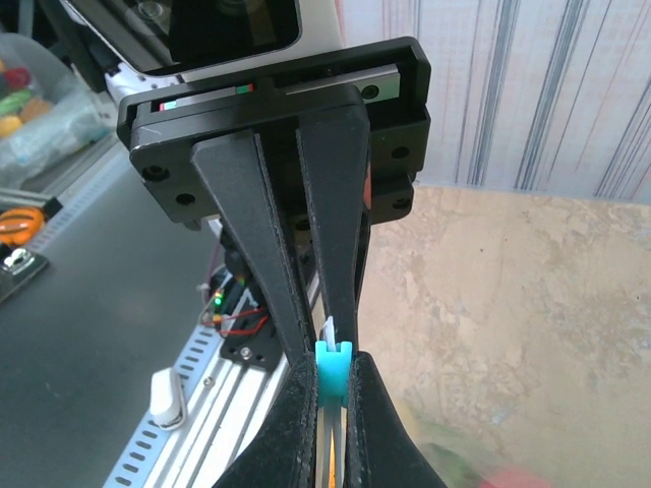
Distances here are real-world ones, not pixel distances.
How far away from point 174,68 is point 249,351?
37.7 cm

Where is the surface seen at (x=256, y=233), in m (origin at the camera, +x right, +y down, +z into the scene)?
(-0.018, -0.002, 0.107)

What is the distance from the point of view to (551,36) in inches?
19.21

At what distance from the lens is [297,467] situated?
0.05m

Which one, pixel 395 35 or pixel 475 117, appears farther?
pixel 475 117

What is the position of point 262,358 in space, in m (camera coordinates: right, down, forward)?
(-0.068, 0.131, 0.449)

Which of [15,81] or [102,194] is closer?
[102,194]

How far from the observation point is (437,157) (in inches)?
26.06

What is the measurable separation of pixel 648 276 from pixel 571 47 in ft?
0.95

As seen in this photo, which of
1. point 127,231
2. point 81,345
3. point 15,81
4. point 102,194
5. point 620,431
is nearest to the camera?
point 620,431

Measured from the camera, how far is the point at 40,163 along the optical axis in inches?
37.83

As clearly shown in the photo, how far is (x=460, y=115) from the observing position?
0.60 metres

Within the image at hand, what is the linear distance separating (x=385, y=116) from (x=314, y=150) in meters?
0.04

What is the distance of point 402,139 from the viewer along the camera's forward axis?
5.47 inches

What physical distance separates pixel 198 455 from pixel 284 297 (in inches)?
14.44

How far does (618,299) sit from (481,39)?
0.36 meters

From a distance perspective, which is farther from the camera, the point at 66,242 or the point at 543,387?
the point at 66,242

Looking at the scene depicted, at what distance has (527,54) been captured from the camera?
0.51 meters

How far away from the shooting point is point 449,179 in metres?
0.68

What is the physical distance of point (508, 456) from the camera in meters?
0.35

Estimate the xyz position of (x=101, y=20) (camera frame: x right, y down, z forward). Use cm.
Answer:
(-5.2, -5.2, 9.4)

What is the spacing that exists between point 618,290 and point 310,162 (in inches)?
19.26

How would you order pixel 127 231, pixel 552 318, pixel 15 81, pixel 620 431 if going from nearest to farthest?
1. pixel 620 431
2. pixel 552 318
3. pixel 127 231
4. pixel 15 81
